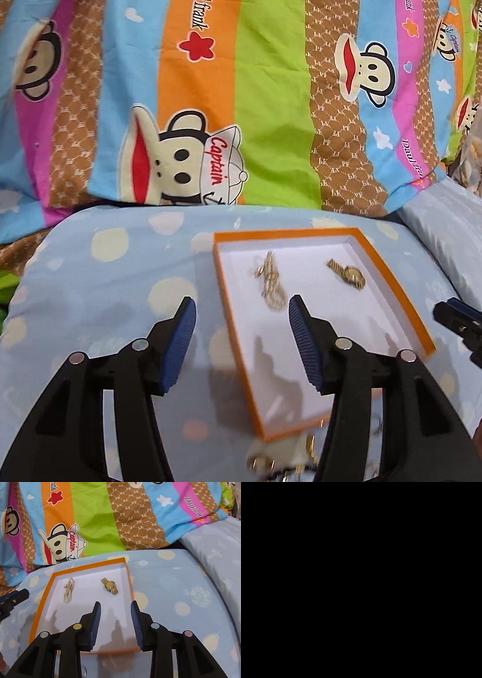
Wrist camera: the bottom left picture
Point x=173, y=577 is at a depth of 9 in.
Of the squishy pillow at pixel x=178, y=591 and point x=149, y=555, the one farther from the camera is point x=149, y=555.
Relative to the camera, point x=54, y=606 sits at a depth of 9 in.
In the depth comparison of point x=61, y=557 and point x=149, y=569, the closer one is point x=149, y=569.
From the viewpoint of this photo, point x=56, y=563 is 16 in away.
The distance between the lens and point x=74, y=526 is 14 in.
